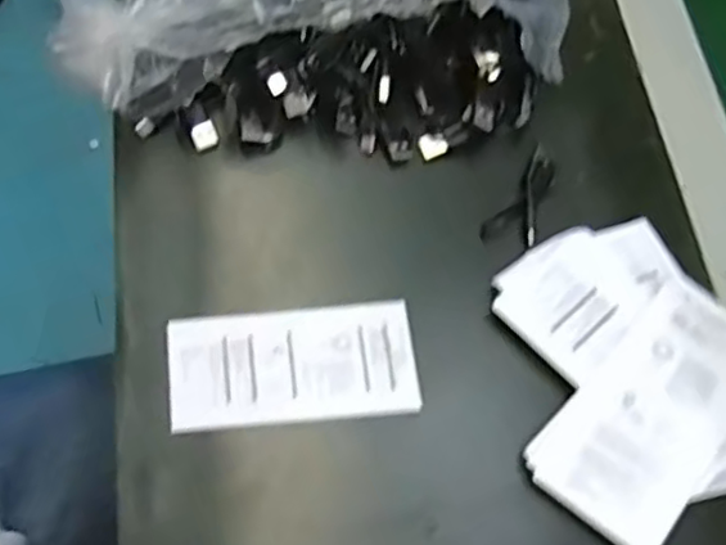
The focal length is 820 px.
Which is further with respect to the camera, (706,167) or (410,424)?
(706,167)

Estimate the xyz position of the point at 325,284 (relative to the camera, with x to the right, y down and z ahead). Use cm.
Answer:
(-2.0, 0.6, 42.4)

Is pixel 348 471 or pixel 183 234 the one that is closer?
pixel 348 471

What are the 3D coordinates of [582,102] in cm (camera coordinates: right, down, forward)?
(12.1, -9.6, 47.6)

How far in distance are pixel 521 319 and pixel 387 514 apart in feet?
0.378

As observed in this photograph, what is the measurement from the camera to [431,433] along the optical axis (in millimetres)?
397

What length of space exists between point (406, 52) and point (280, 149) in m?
0.089

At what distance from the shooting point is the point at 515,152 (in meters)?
0.459

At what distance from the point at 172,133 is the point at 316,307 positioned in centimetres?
13.0

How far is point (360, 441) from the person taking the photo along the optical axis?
394 mm

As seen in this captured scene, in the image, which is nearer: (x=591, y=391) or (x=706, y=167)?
(x=591, y=391)

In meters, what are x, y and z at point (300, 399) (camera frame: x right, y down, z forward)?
(-0.032, 0.061, 0.398)

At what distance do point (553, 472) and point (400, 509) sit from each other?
0.231 ft

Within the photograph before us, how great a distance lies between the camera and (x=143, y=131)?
0.443 m

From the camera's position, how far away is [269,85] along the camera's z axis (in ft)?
1.432

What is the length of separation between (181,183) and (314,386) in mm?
135

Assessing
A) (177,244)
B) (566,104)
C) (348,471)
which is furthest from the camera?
(566,104)

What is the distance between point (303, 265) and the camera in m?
0.427

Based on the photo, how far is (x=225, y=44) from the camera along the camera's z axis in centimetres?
41.0

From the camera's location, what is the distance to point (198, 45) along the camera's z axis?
1.328 ft

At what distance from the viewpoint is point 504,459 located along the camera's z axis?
392mm

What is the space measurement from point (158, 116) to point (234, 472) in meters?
0.199

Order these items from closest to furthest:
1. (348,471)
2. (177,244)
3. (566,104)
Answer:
(348,471) → (177,244) → (566,104)
